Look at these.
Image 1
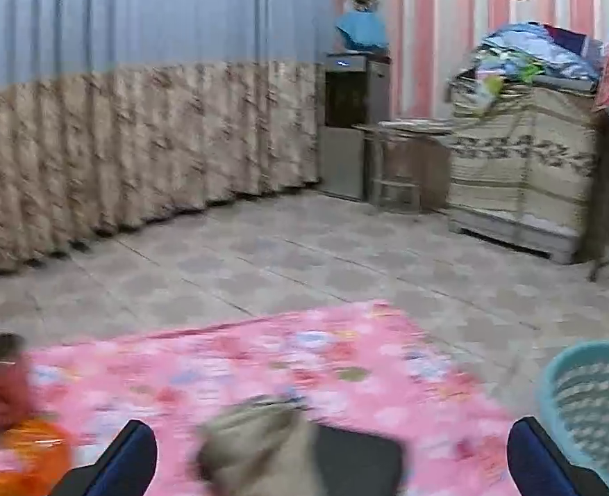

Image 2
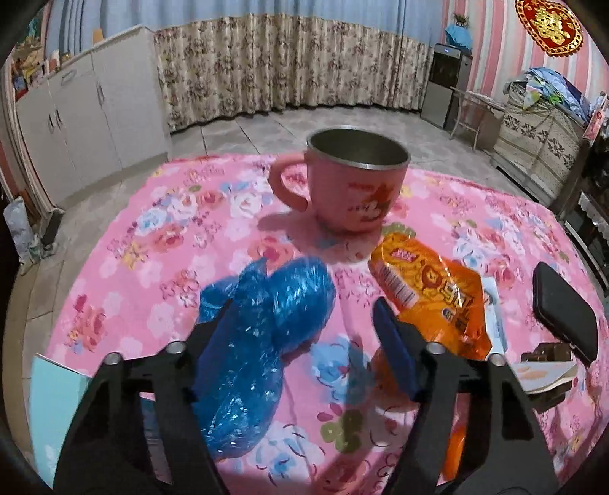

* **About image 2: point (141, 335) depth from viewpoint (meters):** 0.12
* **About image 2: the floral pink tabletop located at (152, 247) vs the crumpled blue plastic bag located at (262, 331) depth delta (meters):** 0.07
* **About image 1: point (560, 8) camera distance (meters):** 1.87
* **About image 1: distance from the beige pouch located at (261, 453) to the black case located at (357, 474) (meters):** 0.07
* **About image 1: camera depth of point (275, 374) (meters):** 0.40
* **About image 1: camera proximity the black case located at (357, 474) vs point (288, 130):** black case located at (357, 474)
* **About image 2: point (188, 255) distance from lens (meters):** 0.17
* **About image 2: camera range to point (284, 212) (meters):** 0.21
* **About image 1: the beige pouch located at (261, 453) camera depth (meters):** 0.26
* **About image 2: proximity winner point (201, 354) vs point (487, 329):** point (201, 354)
